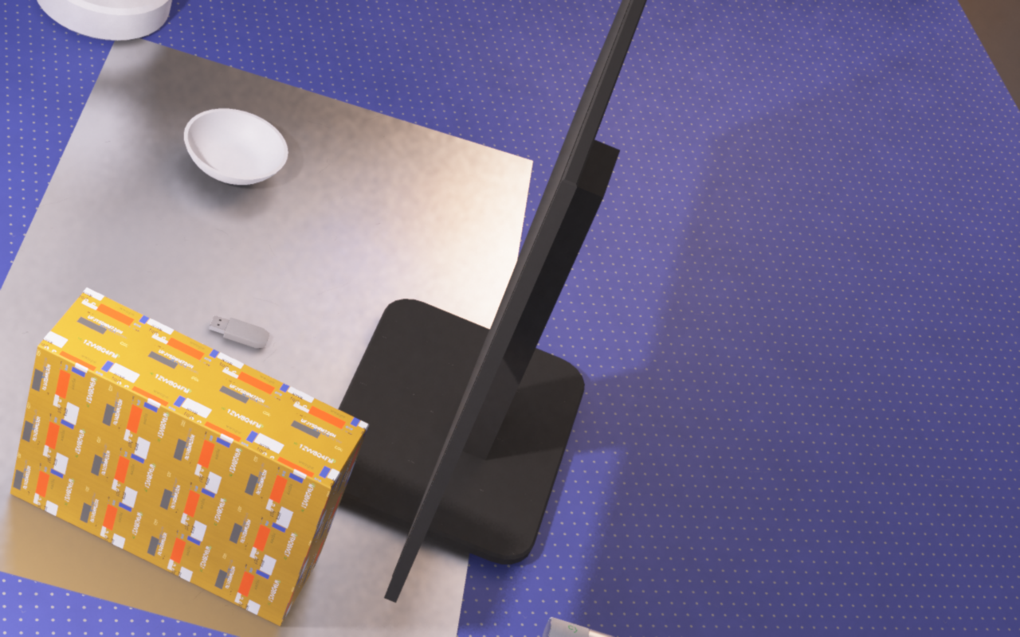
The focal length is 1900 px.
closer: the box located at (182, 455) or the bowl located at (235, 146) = the box
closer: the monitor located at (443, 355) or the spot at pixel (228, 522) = the spot at pixel (228, 522)
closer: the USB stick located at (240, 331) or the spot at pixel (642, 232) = the USB stick located at (240, 331)
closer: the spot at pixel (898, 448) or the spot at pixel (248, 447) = the spot at pixel (248, 447)
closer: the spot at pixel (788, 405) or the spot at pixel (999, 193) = the spot at pixel (788, 405)
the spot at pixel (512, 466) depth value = 1.4 m
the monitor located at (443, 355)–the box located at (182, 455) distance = 0.3 m
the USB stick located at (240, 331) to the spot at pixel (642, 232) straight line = 0.4 m
